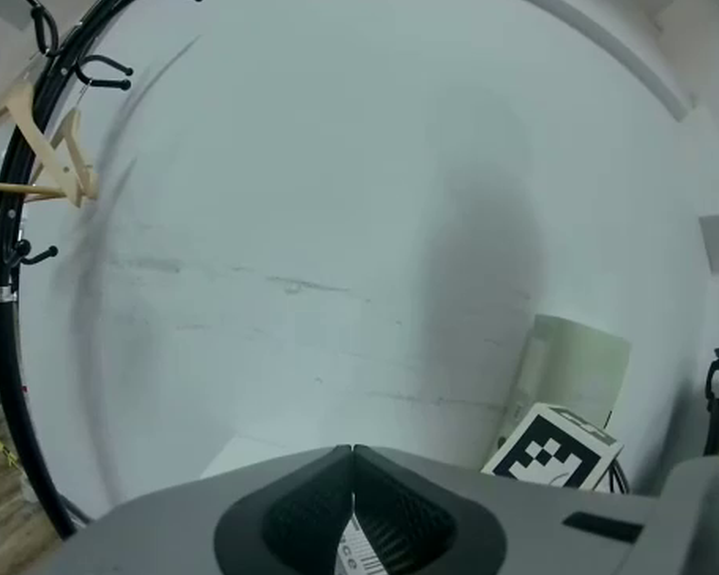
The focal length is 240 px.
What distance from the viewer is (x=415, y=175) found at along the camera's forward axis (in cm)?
37.3

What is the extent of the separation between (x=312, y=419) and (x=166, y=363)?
0.29 meters

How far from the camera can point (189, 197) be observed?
36.2cm

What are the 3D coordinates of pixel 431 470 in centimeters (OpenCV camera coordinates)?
(2.8, 6.8, 7.2)

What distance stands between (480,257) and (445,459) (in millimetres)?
360

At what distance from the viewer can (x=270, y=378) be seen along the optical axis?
35.1 centimetres

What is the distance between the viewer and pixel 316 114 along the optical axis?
1.226ft

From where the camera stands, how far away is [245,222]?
0.36 meters

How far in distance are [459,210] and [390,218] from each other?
0.12 metres

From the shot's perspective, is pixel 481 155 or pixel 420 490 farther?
pixel 481 155

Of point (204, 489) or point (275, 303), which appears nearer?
point (204, 489)

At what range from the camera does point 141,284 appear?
1.155ft

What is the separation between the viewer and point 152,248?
356 millimetres

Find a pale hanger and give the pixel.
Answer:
(7, 156)

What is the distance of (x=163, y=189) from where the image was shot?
0.36m

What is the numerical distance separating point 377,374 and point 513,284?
274 mm

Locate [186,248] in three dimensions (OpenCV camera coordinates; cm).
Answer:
(-29.4, -7.7, 35.8)
